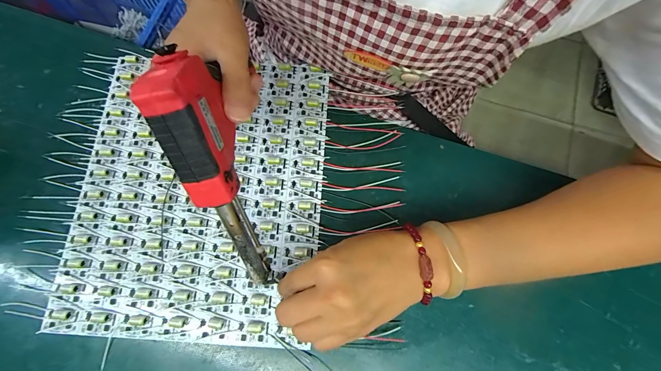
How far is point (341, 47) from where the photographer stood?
0.24m

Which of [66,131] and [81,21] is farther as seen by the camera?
[81,21]

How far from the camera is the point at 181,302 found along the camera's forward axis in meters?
0.27

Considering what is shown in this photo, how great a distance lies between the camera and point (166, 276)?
0.28m

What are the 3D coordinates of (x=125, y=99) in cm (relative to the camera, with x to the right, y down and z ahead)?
(-22.6, -9.5, 32.4)

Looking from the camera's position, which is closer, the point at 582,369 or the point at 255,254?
the point at 255,254

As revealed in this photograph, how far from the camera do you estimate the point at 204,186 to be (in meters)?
0.18

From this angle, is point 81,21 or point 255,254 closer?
point 255,254

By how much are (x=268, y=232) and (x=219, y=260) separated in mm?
52

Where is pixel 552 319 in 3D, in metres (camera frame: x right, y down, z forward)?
(0.203, 0.123, 0.268)

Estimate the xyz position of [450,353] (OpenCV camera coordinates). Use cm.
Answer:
(10.6, 15.0, 26.0)

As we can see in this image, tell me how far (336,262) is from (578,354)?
24.0 centimetres

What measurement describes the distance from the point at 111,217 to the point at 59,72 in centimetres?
19.5

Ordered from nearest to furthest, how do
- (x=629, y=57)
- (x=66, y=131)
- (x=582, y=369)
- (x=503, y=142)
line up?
(x=629, y=57), (x=582, y=369), (x=66, y=131), (x=503, y=142)

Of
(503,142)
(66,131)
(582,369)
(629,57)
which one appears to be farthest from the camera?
(503,142)

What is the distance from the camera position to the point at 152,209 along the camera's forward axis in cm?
29.3

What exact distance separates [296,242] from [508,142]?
1050 millimetres

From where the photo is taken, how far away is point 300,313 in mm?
203

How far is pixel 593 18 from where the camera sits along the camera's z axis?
0.18m

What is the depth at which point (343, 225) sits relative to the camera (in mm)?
291

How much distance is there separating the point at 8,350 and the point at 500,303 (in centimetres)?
44.4

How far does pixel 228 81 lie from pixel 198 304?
200 mm

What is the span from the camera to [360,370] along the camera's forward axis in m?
0.26
